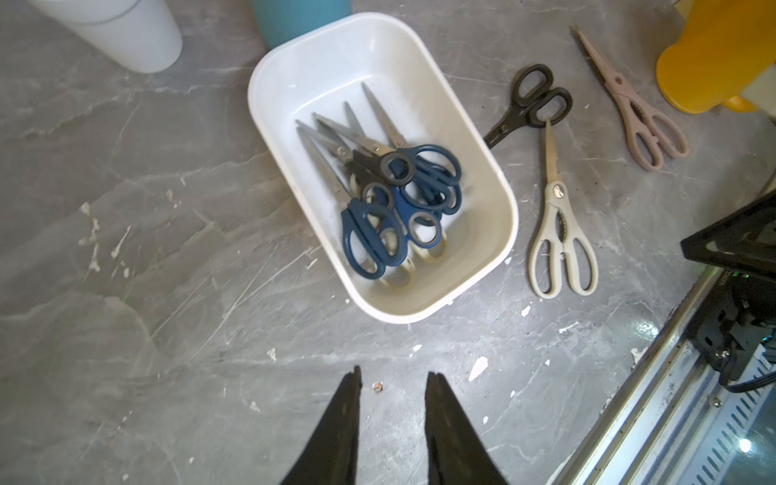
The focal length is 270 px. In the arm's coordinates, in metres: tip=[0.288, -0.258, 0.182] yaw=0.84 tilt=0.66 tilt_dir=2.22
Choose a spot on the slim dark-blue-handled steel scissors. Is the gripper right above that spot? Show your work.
Slim dark-blue-handled steel scissors: at (357, 226)
Going straight down, the gripper lands at: (363, 325)
Offset right in the image ≈ -0.009 m
Offset up in the image ≈ 0.087 m
Image right, in the arm's axes = (cos(yaw), sin(yaw)) = (cos(0.84), sin(0.84)) = (0.667, 0.745)
Image up, in the arm's axes = (-sin(yaw), cos(yaw)) = (-0.745, 0.667)
Move = offset right · image right + offset up · image up = -0.009 · (0.667, 0.745) + 0.087 · (-0.745, 0.667) = (-0.071, 0.051) m
Target = tip + move = (0.288, -0.258) + (-0.071, 0.051) = (0.217, -0.207) m
Length of the move = √((-0.071)² + 0.051²) = 0.087 m
Lined up (within 0.02 m)? 0.087 ≥ 0.02, so no
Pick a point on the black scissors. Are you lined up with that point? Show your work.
Black scissors: at (521, 117)
Going straight down, the gripper lands at: (363, 325)
Offset right in the image ≈ 0.184 m
Offset up in the image ≈ 0.222 m
Image right, in the arm's axes = (cos(yaw), sin(yaw)) = (cos(0.84), sin(0.84)) = (0.667, 0.745)
Image up, in the arm's axes = (-sin(yaw), cos(yaw)) = (-0.745, 0.667)
Move = offset right · image right + offset up · image up = 0.184 · (0.667, 0.745) + 0.222 · (-0.745, 0.667) = (-0.043, 0.285) m
Target = tip + move = (0.288, -0.258) + (-0.043, 0.285) = (0.245, 0.027) m
Length of the move = √((-0.043)² + 0.285²) = 0.288 m
Lined up (within 0.02 m)? 0.288 ≥ 0.02, so no
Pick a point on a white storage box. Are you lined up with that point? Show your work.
White storage box: at (308, 76)
Going straight down, the gripper lands at: (363, 325)
Offset right in the image ≈ -0.059 m
Offset up in the image ≈ 0.226 m
Image right, in the arm's axes = (cos(yaw), sin(yaw)) = (cos(0.84), sin(0.84)) = (0.667, 0.745)
Image up, in the arm's axes = (-sin(yaw), cos(yaw)) = (-0.745, 0.667)
Move = offset right · image right + offset up · image up = -0.059 · (0.667, 0.745) + 0.226 · (-0.745, 0.667) = (-0.208, 0.107) m
Target = tip + move = (0.288, -0.258) + (-0.208, 0.107) = (0.080, -0.151) m
Length of the move = √((-0.208)² + 0.107²) = 0.234 m
Lined up (within 0.02 m)? 0.234 ≥ 0.02, so no
